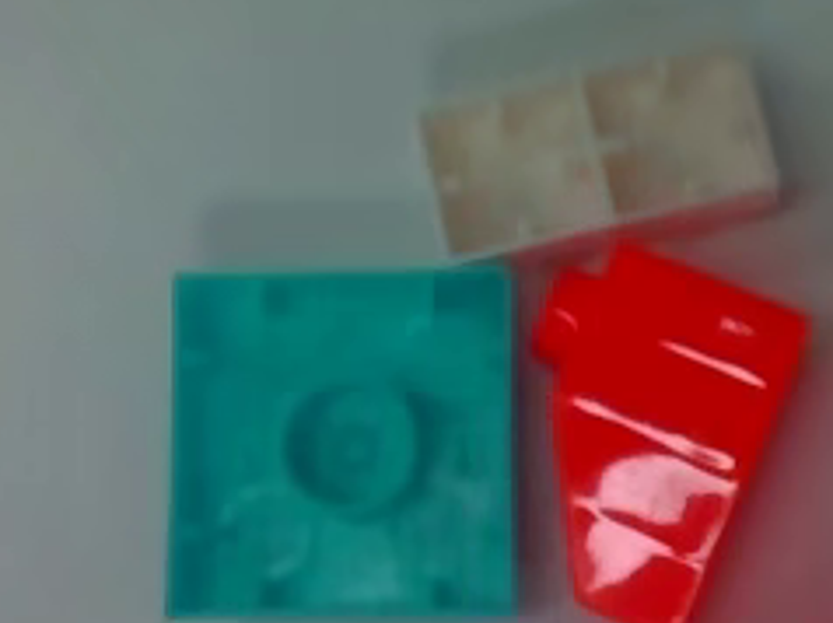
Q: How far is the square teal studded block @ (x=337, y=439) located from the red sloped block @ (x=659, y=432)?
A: ~2.9 centimeters.
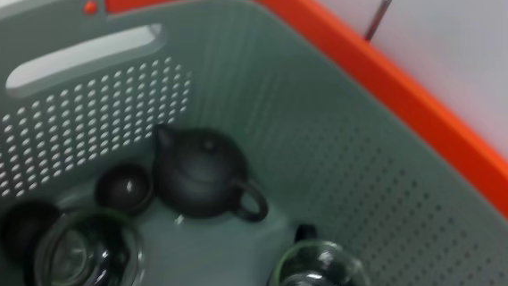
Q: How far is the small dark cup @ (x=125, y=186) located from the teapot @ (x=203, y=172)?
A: ~6.5 centimeters.
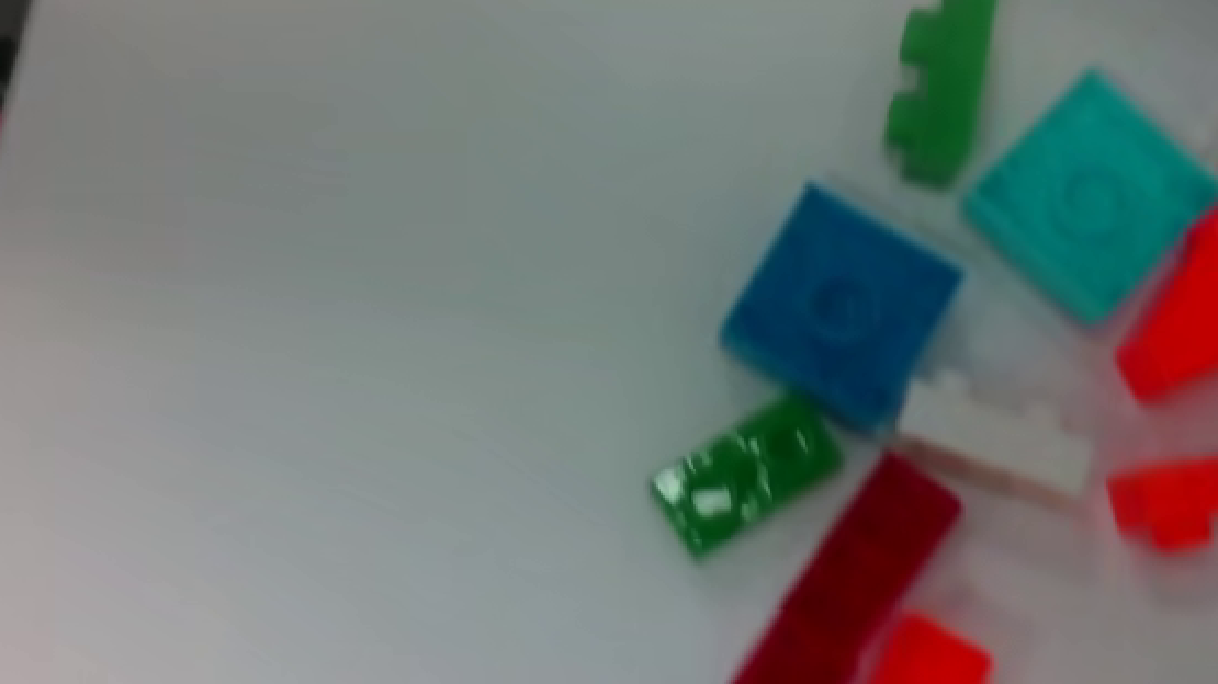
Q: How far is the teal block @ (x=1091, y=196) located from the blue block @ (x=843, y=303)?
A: ~4.8 centimeters.
